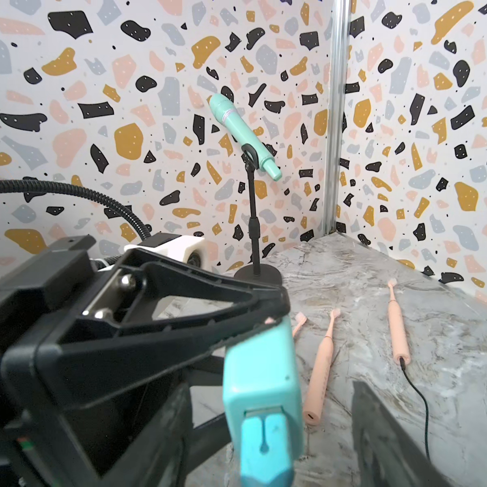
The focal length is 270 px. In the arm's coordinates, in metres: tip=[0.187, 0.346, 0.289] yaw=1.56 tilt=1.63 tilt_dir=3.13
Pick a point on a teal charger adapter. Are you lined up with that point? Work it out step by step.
Teal charger adapter: pixel (260, 380)
Spot straight below the gripper: (275, 397)
Offset right in the image ≈ -0.005 m
Offset up in the image ≈ -0.004 m
Image right, in the arm's axes = (cos(yaw), sin(yaw)) = (cos(1.56), sin(1.56)) = (0.011, 1.000)
Image up, in the arm's axes = (-sin(yaw), cos(yaw)) = (-1.000, 0.011)
Move = offset right × image right + offset up × image up = -0.005 × (0.011, 1.000) + (-0.004) × (-1.000, 0.011) = (0.004, -0.005) m
Goal = tip + move = (0.187, 0.346) + (0.004, -0.005) = (0.191, 0.341) m
Distance to move = √(0.004² + (-0.005)²) = 0.006 m
Lined up (within 0.02 m)? 0.006 < 0.02, so yes
